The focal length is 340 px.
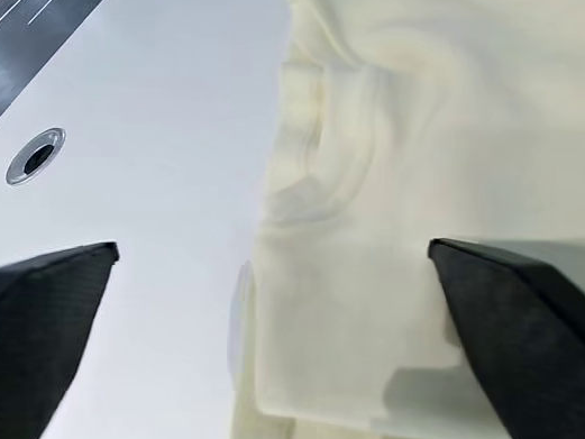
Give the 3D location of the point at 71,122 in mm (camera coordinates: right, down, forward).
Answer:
(-204, -88, 324)

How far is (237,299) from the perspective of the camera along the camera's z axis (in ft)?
0.461

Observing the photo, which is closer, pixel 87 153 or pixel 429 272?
pixel 429 272

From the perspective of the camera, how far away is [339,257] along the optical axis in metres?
0.119

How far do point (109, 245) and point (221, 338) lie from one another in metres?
0.059

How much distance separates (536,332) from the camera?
6.0 cm

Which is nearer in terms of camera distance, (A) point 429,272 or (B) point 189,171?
(A) point 429,272

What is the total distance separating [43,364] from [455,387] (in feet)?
0.303

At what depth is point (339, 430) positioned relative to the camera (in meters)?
0.093

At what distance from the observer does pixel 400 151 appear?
0.457 feet

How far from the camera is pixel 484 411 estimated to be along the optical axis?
76mm

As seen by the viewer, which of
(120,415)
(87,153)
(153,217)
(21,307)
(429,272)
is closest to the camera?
(21,307)

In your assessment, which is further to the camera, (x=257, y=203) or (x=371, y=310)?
(x=257, y=203)

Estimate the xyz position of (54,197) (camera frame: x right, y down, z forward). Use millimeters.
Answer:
(-185, -17, 270)

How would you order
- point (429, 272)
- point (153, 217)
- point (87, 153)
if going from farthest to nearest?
point (87, 153)
point (153, 217)
point (429, 272)

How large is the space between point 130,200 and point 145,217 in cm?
2.6

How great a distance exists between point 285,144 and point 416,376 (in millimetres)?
131

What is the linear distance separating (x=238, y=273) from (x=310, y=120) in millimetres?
92

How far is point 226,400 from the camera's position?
0.116 m

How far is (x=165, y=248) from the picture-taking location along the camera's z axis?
18.4 cm

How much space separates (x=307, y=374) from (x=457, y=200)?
7.7 centimetres

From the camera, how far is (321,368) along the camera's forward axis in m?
0.100

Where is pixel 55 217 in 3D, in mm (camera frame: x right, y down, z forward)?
(-173, -1, 253)
